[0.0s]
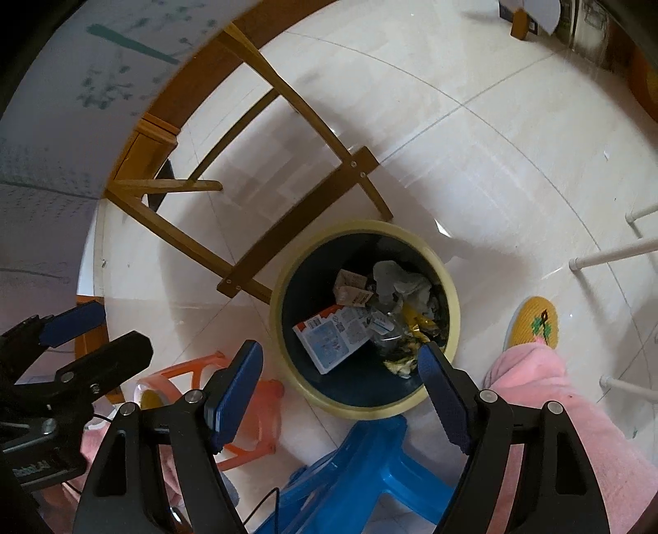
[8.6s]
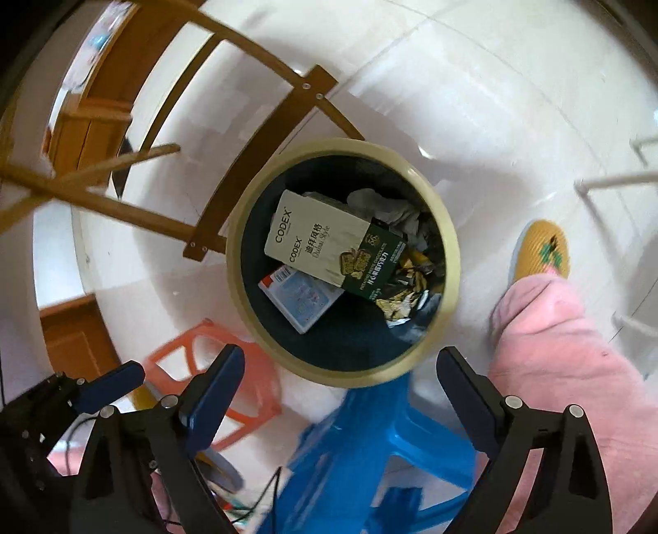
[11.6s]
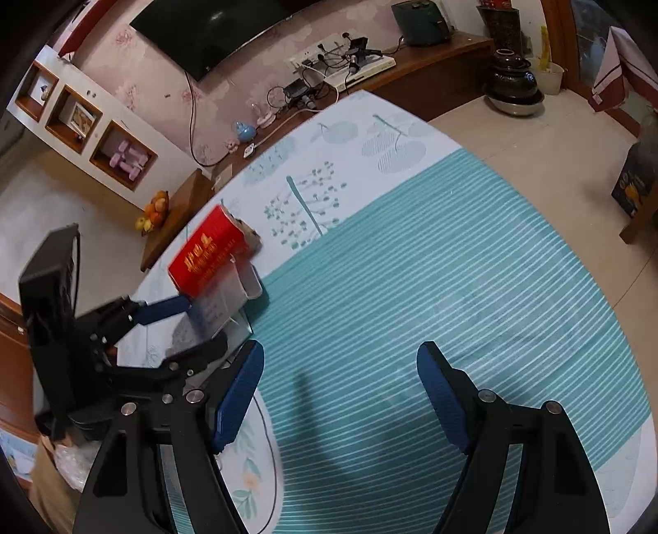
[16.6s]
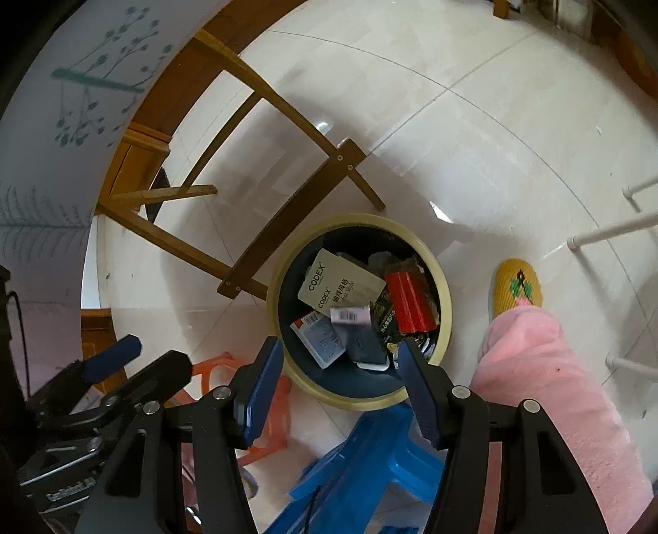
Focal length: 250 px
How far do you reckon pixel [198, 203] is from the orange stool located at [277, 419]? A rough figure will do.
Looks like 0.89 m.
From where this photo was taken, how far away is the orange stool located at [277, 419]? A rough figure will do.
It's roughly 0.60 m from the lens.
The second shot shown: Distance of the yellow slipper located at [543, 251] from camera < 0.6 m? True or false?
true
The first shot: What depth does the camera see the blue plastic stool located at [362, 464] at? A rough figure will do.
Its depth is about 0.34 m.
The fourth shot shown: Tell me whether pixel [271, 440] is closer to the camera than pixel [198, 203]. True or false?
true
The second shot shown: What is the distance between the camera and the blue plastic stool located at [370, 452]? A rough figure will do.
I'd estimate 0.30 m.
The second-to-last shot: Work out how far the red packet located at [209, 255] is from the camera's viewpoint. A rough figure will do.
Around 0.20 m.
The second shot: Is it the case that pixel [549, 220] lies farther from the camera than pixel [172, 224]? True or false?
false
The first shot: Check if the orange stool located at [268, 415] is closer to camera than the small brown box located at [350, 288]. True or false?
false
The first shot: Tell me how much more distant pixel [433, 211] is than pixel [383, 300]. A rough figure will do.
It's 0.11 m deeper.
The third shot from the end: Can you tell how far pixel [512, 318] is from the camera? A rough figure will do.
Its depth is about 0.31 m.
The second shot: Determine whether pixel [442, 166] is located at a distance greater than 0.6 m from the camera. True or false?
false
